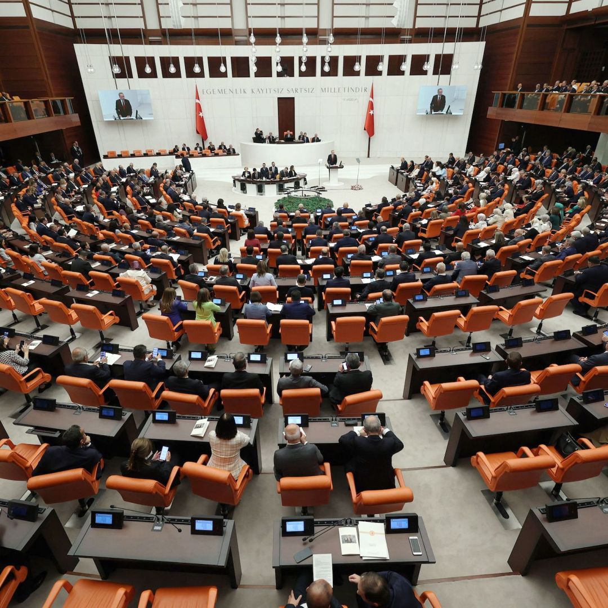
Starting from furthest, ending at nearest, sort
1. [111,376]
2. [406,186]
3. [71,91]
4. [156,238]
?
1. [71,91]
2. [406,186]
3. [156,238]
4. [111,376]

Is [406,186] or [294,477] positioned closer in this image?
[294,477]

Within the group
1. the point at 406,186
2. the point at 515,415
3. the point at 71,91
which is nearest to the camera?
the point at 515,415

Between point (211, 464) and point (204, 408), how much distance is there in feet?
3.29

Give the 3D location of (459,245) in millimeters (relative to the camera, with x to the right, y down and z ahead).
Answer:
(3349, -1266, 8461)

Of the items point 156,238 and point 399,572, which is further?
point 156,238

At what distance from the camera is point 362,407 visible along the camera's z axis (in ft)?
15.7

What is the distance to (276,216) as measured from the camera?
12266 millimetres

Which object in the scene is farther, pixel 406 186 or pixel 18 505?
pixel 406 186

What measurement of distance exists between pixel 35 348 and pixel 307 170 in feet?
55.2

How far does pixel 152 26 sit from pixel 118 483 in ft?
78.6

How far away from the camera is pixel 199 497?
175 inches

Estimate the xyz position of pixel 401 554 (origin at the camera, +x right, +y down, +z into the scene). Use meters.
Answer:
(0.75, 1.93, 3.03)

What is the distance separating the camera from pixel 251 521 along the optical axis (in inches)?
162

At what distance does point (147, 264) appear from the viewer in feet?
29.0

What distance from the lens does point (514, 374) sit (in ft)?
15.8

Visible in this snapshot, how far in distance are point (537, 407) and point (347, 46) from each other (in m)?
22.5

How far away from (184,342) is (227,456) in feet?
12.5

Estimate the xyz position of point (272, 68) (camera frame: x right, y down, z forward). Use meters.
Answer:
(-1.74, -12.83, 21.47)

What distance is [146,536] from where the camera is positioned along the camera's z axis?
3227 mm

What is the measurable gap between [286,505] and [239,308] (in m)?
4.60

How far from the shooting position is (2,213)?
502 inches

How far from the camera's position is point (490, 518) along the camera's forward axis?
412 cm
